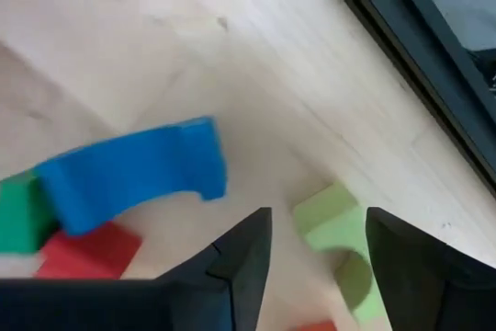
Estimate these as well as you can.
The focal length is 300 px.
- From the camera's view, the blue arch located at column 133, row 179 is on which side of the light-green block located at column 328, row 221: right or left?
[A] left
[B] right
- A
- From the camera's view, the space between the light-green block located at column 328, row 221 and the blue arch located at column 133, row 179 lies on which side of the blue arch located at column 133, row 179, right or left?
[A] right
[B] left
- A
